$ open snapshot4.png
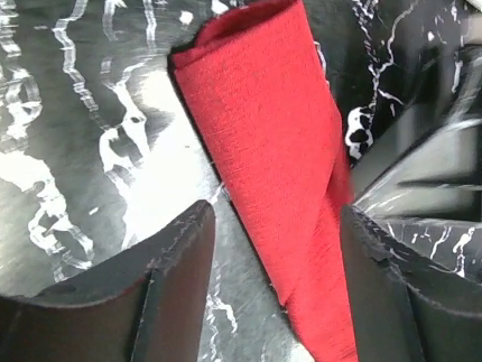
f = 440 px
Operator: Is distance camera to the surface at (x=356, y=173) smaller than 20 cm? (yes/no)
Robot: No
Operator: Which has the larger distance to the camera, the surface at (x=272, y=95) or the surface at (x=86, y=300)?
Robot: That's the surface at (x=272, y=95).
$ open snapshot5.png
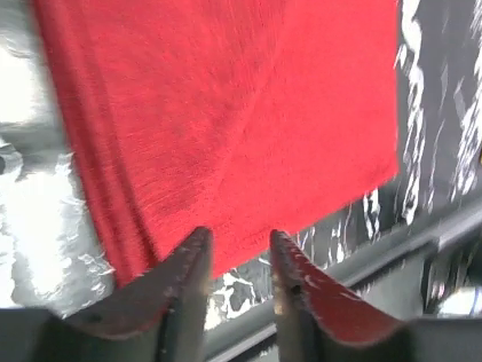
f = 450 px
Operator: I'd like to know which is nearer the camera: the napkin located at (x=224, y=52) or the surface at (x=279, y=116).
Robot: It looks like the napkin located at (x=224, y=52) is nearer.
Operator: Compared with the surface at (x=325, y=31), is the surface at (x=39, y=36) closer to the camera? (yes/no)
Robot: Yes
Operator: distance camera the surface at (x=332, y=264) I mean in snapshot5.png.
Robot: Looks like 36.1 cm.
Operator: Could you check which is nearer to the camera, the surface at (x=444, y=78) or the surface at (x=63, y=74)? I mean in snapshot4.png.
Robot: It's the surface at (x=63, y=74).
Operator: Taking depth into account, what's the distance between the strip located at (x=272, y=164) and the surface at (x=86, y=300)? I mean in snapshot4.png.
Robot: Around 20.6 cm.
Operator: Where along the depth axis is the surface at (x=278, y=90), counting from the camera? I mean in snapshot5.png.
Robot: The depth is 27.3 cm.
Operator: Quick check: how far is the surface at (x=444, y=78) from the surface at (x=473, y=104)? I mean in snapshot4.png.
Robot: Looks like 6.6 cm.
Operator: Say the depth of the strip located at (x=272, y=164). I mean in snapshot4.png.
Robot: I'd say 27.0 cm.
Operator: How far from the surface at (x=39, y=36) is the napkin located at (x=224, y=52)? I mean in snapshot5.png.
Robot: My estimate is 9.3 cm.
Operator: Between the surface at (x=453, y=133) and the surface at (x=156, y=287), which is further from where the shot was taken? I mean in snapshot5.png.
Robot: My answer is the surface at (x=453, y=133).
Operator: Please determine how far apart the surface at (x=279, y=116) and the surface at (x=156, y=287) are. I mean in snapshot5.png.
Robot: About 20.0 cm, straight-line.
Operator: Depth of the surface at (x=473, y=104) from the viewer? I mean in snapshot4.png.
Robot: Close to 22.6 cm.
